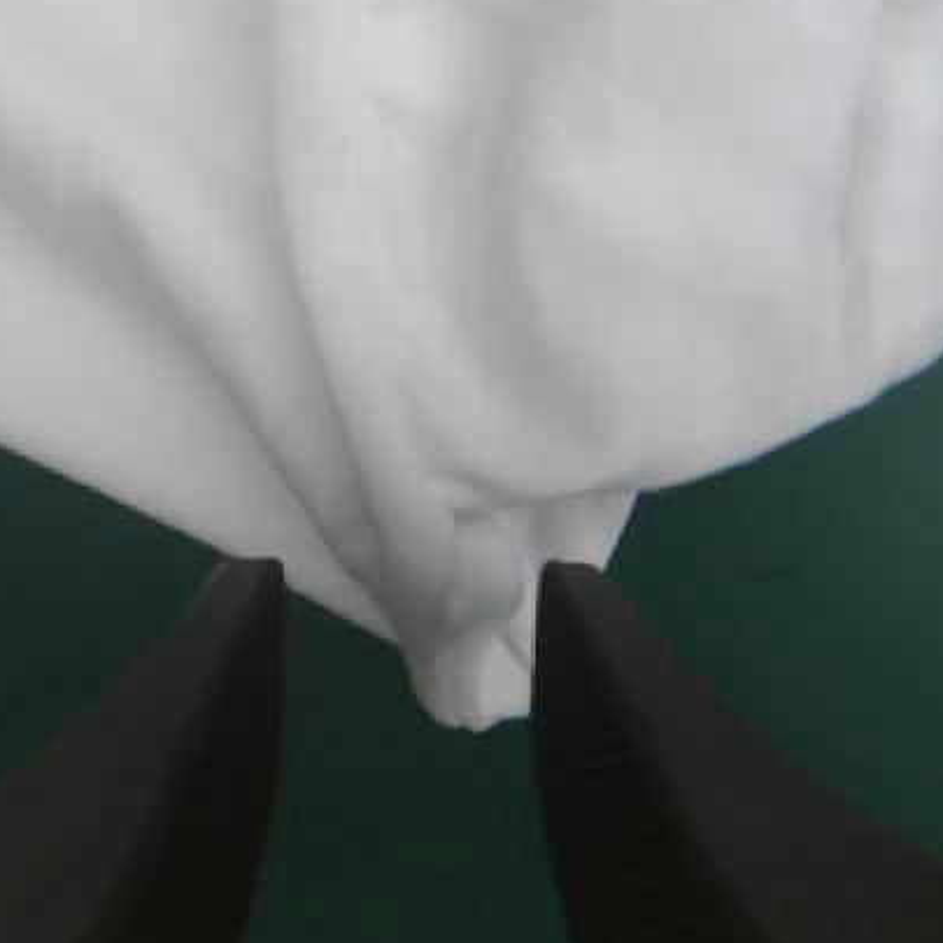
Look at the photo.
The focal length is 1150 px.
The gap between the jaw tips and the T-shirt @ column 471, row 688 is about 6 cm.
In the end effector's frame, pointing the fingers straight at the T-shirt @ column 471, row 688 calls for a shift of 1 cm to the right and 4 cm down.
